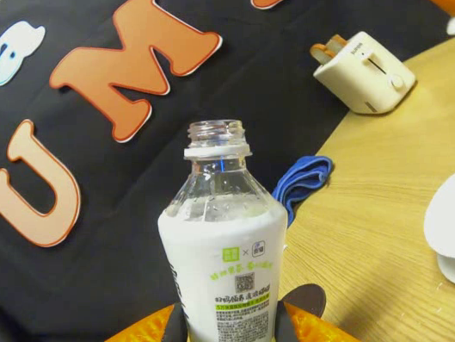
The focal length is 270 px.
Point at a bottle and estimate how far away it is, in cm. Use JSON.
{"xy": [222, 220], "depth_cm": 10.1}
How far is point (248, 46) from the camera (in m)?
0.576
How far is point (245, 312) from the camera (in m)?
0.108
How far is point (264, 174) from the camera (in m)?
0.633
